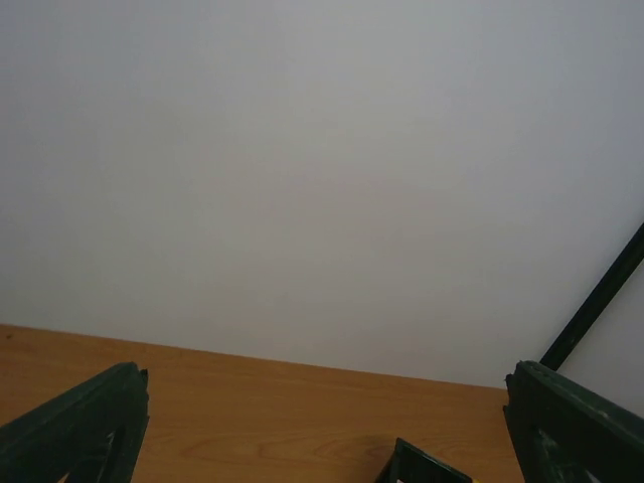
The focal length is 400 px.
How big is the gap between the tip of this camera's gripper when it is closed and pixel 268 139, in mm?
519

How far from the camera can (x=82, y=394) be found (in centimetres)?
7.4

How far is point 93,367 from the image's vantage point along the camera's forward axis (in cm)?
58.8

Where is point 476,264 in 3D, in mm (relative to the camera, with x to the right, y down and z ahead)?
(313, 42, 780)

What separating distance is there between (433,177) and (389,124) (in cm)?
12.7

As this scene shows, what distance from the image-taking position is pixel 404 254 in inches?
28.62

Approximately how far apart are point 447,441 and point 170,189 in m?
0.663

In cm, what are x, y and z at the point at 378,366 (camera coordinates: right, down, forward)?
(13.0, 26.8, 85.0)

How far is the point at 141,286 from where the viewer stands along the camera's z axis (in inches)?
25.04

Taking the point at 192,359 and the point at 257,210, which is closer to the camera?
the point at 257,210

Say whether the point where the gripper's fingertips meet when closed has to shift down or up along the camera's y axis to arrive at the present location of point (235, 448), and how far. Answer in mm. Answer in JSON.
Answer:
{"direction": "down", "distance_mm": 259}

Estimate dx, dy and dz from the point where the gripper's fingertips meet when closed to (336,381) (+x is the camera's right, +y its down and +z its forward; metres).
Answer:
(0.034, 0.238, 0.677)

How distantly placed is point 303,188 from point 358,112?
0.467 ft

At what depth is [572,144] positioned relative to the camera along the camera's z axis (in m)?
0.699

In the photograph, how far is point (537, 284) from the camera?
2.785ft

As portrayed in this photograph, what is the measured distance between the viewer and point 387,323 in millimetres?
797

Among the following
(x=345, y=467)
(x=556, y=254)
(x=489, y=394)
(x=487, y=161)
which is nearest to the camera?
(x=345, y=467)

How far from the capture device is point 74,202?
1.813 feet

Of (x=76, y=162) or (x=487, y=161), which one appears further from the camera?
(x=487, y=161)

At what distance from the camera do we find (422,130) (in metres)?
0.622

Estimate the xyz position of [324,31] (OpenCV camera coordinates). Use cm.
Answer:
(0.8, -28.3, 52.4)

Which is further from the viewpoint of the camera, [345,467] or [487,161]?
[487,161]

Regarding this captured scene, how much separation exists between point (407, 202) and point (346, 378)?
1.221 feet

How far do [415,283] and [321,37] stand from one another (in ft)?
1.526

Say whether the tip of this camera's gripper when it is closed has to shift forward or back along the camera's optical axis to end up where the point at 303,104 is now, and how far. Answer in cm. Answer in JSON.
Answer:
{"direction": "forward", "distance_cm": 46.7}

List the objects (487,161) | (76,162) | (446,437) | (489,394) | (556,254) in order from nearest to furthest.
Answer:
(76,162) < (487,161) < (446,437) < (556,254) < (489,394)

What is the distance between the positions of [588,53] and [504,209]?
0.913ft
